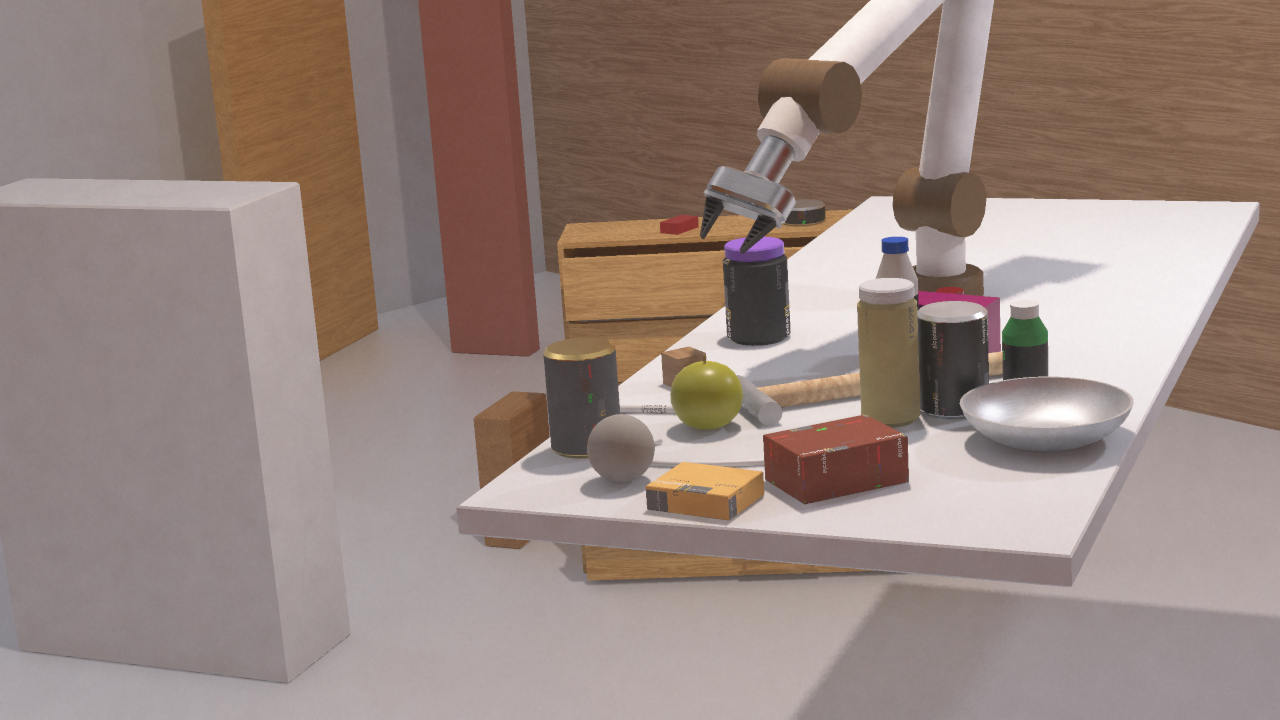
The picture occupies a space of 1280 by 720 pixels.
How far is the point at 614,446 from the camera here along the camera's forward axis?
1.986m

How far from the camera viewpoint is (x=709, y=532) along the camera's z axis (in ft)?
6.205

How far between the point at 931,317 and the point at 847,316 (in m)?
0.445

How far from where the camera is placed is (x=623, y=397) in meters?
2.297

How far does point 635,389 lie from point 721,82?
3.410m

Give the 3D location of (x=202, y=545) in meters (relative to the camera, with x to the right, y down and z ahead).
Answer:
(-0.757, 0.321, 3.564)

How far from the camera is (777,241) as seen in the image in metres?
2.463

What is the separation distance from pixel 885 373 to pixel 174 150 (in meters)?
3.788

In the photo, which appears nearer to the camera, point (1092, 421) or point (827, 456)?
point (827, 456)

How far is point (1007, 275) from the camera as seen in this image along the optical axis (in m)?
2.711

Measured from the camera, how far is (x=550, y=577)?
156.58 inches

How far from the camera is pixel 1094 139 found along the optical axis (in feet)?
15.487

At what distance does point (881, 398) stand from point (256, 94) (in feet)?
11.286

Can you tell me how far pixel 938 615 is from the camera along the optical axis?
12.071 ft

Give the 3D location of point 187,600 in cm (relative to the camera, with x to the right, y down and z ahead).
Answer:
(-79.4, 42.2, 361.1)

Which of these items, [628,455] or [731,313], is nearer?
[628,455]

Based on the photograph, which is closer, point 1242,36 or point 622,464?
point 622,464

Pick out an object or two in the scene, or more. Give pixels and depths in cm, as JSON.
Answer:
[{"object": "ball", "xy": [620, 448], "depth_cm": 198.6}, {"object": "box", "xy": [705, 490], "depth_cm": 191.2}]
